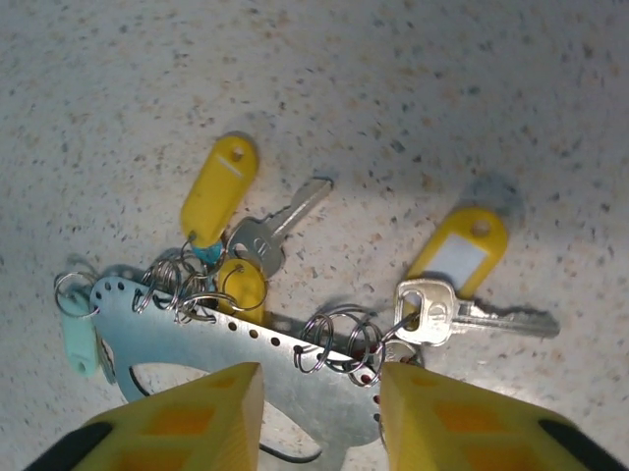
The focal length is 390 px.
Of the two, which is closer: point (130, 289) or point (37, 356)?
point (130, 289)

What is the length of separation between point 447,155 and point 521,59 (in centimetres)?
3.4

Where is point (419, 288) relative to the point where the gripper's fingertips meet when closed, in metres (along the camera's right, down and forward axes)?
(0.035, -0.017, 0.042)

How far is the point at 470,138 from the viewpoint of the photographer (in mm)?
122

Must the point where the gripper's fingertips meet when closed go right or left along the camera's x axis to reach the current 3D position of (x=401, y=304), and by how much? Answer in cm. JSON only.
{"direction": "right", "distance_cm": 2.9}

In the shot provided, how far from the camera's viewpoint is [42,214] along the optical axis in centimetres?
19.4

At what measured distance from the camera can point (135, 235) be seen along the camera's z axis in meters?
0.18

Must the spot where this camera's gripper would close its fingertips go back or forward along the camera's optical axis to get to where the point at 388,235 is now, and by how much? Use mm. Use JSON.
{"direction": "forward", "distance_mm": 44}

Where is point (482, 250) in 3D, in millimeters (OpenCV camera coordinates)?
(54, 4, 126)

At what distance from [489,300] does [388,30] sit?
3.76 inches

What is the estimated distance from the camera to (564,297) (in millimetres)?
122

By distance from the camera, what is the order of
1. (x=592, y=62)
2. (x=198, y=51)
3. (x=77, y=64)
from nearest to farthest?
(x=592, y=62) < (x=198, y=51) < (x=77, y=64)

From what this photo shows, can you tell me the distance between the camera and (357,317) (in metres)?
0.15

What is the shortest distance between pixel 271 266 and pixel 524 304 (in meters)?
0.09

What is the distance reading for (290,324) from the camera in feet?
0.52

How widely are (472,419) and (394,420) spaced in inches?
0.55

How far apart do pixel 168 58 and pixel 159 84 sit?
0.036ft

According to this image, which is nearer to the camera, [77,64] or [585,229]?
[585,229]

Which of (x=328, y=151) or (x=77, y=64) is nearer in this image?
(x=328, y=151)

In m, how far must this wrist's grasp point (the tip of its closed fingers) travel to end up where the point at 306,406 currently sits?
0.08

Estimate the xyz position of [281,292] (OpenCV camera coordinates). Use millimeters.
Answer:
(-14, 22, 157)

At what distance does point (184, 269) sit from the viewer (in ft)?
0.56

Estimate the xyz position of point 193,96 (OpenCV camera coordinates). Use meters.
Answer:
(-0.049, -0.056, 0.151)

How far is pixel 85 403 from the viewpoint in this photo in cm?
21.4

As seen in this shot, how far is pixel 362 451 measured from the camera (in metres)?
0.16

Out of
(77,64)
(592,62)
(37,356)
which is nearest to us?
(592,62)

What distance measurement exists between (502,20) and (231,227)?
0.12 meters
